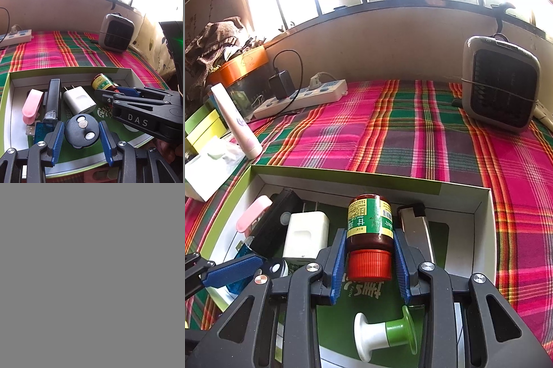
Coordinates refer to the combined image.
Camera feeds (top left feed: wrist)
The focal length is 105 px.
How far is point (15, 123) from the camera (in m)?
0.123
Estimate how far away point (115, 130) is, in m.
0.148
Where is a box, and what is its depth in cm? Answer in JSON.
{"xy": [63, 69], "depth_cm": 16.6}
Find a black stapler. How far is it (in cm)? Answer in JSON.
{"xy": [52, 100], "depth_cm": 13.0}
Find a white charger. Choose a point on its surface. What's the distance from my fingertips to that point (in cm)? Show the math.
Where the fingertips would meet: pixel (80, 123), depth ≈ 13.1 cm
White charger: pixel (79, 100), depth ≈ 14.6 cm
Forward = object depth − fingertip depth = 14.6 − 13.1 = 1.5 cm
Right of the fingertips ≈ -0.2 cm
Down from the fingertips ≈ -3.0 cm
Straight-line distance = √(forward² + right² + down²) = √(1.5² + (-0.2)² + (-3.0)²) = 3.4 cm
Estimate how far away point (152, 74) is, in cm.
31.6
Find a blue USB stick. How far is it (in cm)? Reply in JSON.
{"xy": [37, 130], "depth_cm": 11.1}
